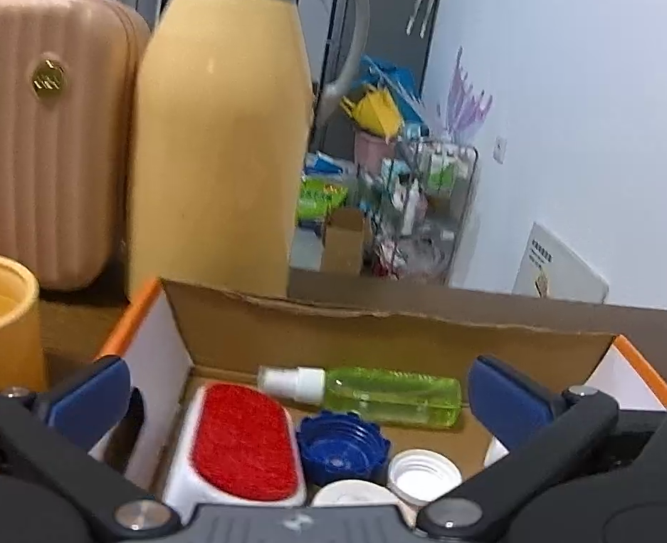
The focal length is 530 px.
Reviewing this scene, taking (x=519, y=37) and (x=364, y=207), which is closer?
(x=519, y=37)

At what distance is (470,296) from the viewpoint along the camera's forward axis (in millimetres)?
546

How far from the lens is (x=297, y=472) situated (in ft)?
0.725

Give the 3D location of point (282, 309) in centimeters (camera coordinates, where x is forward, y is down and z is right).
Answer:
(33.1, 2.4, -3.1)

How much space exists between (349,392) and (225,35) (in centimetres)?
25.0

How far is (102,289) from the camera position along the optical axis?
42.5 cm

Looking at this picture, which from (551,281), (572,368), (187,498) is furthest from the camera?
(551,281)

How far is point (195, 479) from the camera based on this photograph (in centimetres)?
19.1

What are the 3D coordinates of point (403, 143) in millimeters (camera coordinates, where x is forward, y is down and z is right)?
(2159, -527, 294)

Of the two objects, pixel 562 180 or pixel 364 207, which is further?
pixel 364 207

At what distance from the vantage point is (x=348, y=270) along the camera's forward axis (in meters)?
2.148

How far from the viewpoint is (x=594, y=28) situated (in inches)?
47.79

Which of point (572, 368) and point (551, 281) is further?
point (551, 281)

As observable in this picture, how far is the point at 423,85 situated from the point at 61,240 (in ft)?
8.951

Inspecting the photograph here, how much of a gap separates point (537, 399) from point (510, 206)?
1681mm

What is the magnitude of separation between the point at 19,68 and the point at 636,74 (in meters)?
1.237

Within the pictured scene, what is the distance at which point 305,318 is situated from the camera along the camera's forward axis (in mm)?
334

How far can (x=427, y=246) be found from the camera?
2142mm

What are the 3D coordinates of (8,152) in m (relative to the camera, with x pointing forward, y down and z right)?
(0.329, -0.083, -0.237)

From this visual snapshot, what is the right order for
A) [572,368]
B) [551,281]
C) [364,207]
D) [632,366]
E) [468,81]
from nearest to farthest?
[632,366]
[572,368]
[551,281]
[468,81]
[364,207]

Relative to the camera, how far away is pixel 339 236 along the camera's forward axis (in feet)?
6.956

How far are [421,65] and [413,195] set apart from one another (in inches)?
46.39

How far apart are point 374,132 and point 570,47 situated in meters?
1.307
